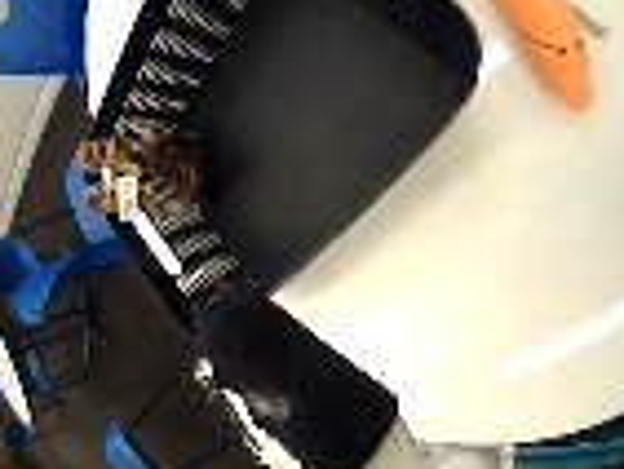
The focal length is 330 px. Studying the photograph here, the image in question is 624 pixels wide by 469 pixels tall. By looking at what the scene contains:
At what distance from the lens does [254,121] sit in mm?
387

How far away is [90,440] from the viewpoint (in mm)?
2648

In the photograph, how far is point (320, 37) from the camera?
334 mm

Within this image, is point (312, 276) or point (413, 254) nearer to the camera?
point (413, 254)

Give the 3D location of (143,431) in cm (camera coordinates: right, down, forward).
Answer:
(-117.4, 152.7, 208.0)

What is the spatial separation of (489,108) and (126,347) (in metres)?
2.38

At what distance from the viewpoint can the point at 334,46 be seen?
13.00 inches

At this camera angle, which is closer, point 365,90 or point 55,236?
point 365,90

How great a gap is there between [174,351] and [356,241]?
1.74 metres

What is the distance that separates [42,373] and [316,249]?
300.4cm

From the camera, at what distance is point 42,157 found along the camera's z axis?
6.864ft

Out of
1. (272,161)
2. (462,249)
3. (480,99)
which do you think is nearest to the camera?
(480,99)

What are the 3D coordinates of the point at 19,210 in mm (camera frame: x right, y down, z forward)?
(-2891, -255, 2511)

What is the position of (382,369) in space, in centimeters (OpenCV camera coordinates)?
(8.7, 15.3, 38.1)

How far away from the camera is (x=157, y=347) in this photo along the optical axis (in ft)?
5.97

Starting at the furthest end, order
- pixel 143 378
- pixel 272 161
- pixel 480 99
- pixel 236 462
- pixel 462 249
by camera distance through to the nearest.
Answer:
pixel 143 378, pixel 236 462, pixel 272 161, pixel 462 249, pixel 480 99

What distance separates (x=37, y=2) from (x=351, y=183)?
1.02m

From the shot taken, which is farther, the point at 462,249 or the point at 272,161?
the point at 272,161

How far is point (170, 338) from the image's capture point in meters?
1.75

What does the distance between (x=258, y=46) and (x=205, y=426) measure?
2013 mm

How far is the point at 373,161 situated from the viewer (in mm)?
341

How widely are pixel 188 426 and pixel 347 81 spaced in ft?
7.11

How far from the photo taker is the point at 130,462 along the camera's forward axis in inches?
55.05
